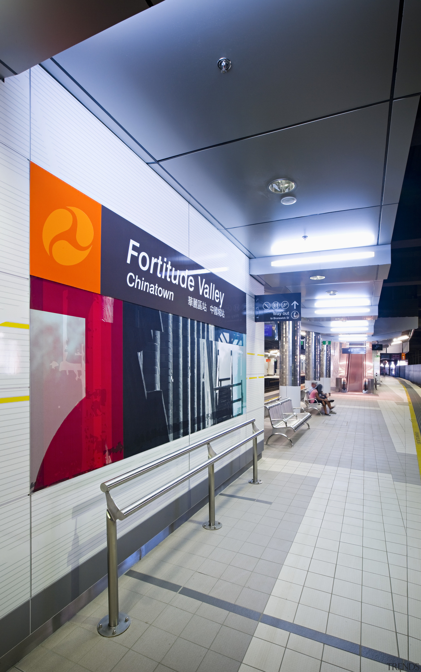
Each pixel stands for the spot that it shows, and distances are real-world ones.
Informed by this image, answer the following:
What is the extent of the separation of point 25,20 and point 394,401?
18.1 m

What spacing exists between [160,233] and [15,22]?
190 centimetres

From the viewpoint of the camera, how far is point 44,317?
81.0 inches

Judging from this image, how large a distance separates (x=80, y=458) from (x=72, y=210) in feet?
5.23

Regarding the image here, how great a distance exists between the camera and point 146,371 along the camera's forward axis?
9.86 ft

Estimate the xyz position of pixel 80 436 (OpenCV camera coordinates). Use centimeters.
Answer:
(-84, 65, 229)

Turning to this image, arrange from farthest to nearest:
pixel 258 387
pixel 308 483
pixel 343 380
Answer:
pixel 343 380 → pixel 258 387 → pixel 308 483

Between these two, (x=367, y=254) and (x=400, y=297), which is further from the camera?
(x=400, y=297)

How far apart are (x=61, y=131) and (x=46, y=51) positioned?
0.61 metres

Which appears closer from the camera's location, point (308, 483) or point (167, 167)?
point (167, 167)

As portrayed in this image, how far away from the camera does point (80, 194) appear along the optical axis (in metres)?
2.36

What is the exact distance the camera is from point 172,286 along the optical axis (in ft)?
11.3

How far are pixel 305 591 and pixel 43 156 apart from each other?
3370 mm

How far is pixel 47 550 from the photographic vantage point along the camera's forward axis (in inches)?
82.0

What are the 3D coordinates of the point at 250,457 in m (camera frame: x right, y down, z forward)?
(0.65, 1.97, 5.73)

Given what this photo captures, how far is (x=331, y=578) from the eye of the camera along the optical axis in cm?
271

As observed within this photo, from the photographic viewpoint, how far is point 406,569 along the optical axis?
2.84 metres

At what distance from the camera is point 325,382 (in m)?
17.7

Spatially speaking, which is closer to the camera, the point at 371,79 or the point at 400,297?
the point at 371,79

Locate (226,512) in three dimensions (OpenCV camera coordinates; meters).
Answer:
(0.18, 1.92, 3.85)

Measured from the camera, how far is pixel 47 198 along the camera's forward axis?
2100 millimetres

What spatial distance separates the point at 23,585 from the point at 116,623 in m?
0.63

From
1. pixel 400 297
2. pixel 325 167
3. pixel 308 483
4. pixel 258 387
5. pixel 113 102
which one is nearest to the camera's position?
pixel 113 102
